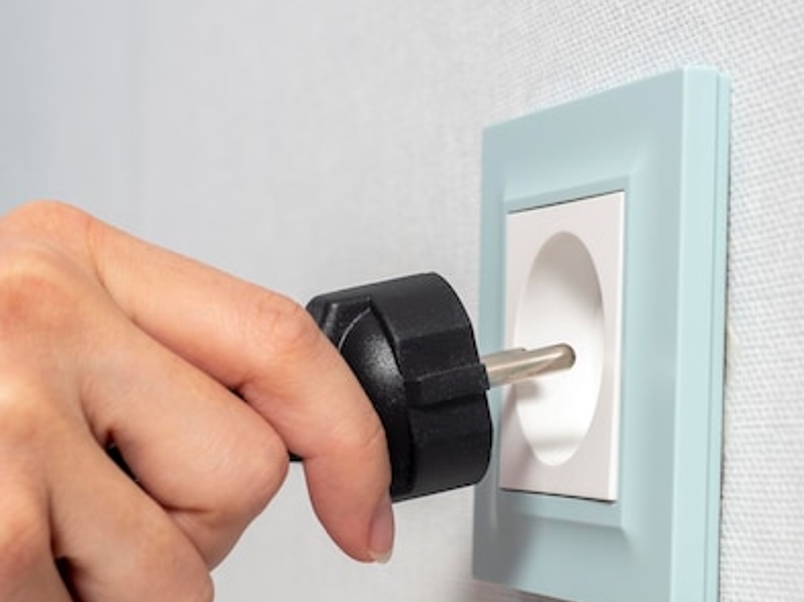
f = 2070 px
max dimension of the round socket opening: 4.0 cm.
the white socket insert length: 5.1 cm.
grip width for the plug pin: 0.5 cm.
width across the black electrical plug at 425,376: 3.6 cm.
